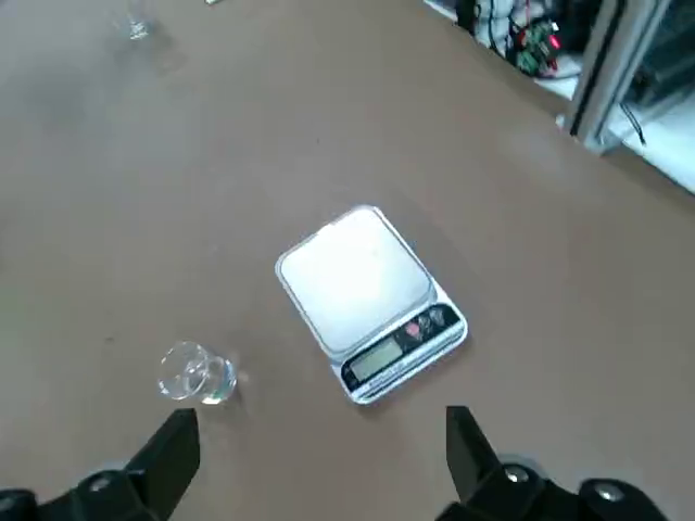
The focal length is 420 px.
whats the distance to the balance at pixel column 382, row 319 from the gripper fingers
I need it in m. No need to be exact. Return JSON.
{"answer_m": 0.29}
